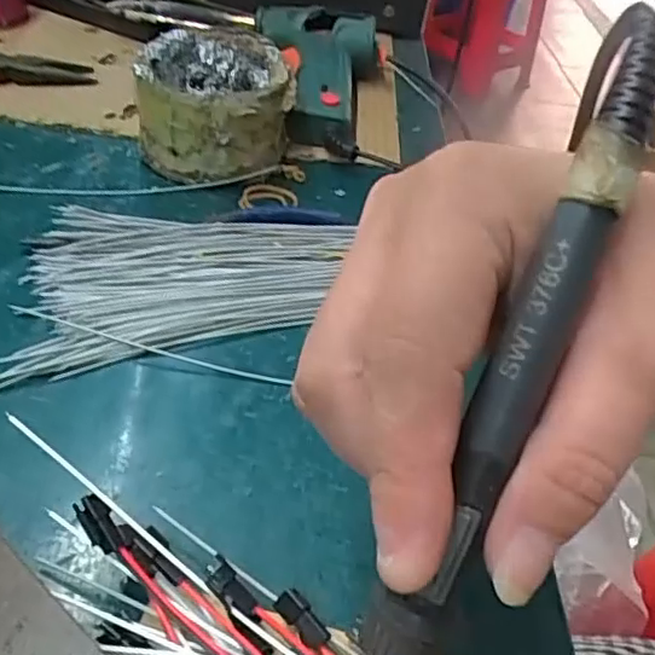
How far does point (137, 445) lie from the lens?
267 mm

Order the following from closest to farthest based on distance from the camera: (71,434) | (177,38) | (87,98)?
(71,434)
(177,38)
(87,98)

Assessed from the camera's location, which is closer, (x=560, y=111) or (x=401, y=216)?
(x=401, y=216)

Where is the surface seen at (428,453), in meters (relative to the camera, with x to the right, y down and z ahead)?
(0.019, 0.024, 0.134)

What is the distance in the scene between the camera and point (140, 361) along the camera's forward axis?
0.295m

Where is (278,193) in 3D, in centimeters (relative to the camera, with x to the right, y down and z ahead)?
(-2.8, -7.7, 40.6)

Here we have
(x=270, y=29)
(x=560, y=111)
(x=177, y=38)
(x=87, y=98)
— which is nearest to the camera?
(x=177, y=38)

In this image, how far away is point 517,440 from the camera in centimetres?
14.4

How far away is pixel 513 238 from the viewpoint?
5.71 inches

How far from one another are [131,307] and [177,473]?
0.296 ft

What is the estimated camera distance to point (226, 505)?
0.249 m

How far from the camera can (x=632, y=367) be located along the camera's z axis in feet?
0.468

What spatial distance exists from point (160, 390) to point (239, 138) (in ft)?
0.540

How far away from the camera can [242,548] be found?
9.32 inches

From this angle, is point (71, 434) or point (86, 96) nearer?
point (71, 434)

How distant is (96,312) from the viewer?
309mm

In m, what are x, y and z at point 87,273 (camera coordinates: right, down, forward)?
(-0.111, -0.025, 0.325)

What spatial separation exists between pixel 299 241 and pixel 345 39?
0.704 ft

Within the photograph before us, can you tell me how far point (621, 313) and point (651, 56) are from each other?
0.170 feet

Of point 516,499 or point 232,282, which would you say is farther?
point 232,282

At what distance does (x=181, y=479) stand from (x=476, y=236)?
0.158 m

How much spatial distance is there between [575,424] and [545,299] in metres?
0.026

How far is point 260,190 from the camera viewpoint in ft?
1.327
